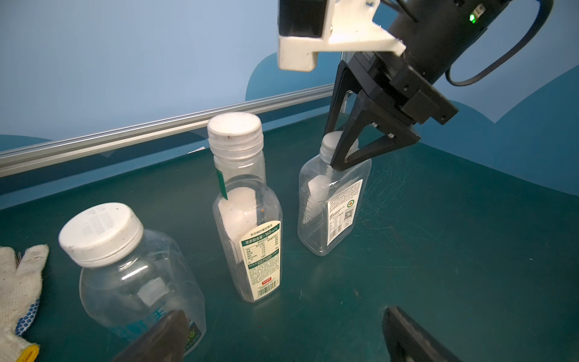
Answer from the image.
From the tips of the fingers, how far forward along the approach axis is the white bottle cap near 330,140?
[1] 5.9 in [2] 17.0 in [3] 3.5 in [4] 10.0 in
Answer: [1] 5.9 in
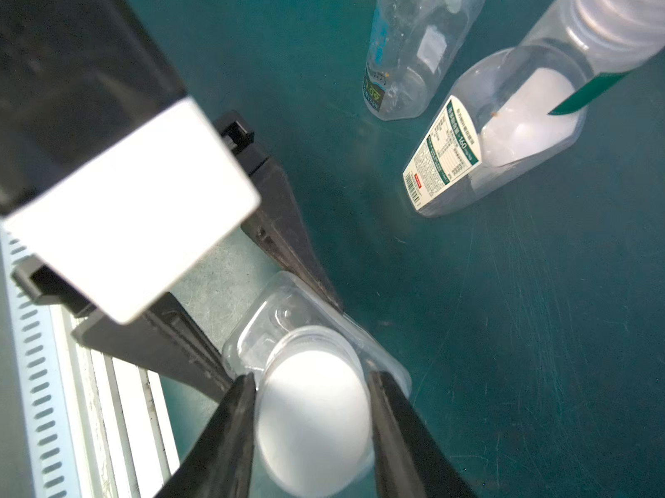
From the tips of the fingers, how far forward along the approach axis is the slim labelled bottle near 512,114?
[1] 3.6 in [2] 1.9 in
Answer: [1] 3.6 in
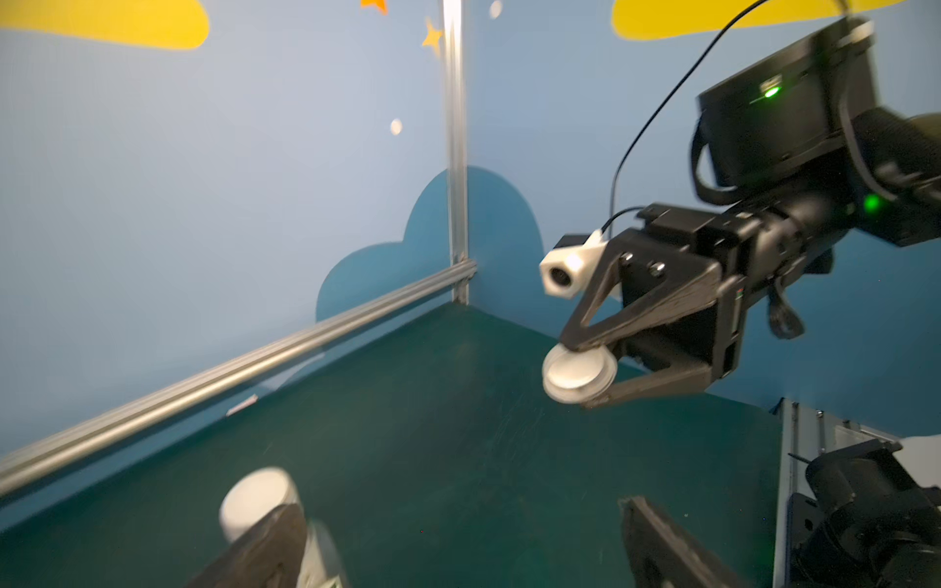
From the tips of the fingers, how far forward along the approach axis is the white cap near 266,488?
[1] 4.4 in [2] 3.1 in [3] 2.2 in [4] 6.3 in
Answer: [2] 3.1 in
